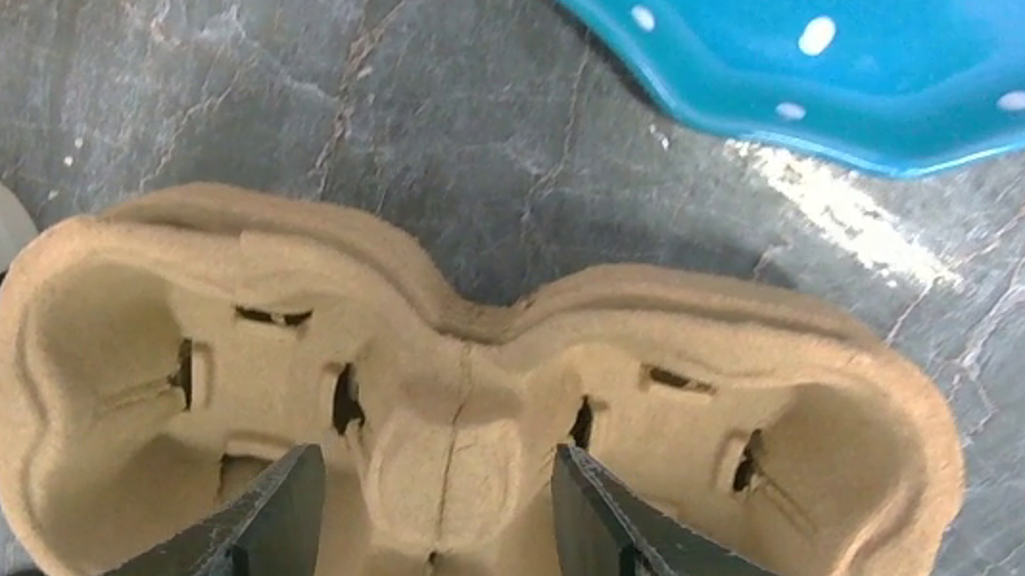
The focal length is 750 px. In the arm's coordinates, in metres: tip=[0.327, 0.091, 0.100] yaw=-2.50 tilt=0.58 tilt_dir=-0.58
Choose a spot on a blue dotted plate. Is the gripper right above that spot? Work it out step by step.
Blue dotted plate: at (880, 33)
Spot straight below the gripper: (463, 411)
Gap right in the image ≈ 0.091 m
Gap up in the image ≈ 0.083 m
Image right, in the arm's axes = (cos(yaw), sin(yaw)) = (cos(-2.50), sin(-2.50)) = (-0.801, -0.598)
Image up, in the arm's axes = (-sin(yaw), cos(yaw)) = (0.598, -0.801)
Move = gap right · image right + gap up · image up = 0.091 · (-0.801, -0.598) + 0.083 · (0.598, -0.801) = (-0.023, -0.121) m
Target = tip + move = (0.327, 0.091) + (-0.023, -0.121) = (0.304, -0.030) m
Distance to move = √((-0.023)² + (-0.121)²) = 0.123 m
Lined up (within 0.02 m)? 0.123 ≥ 0.02, so no
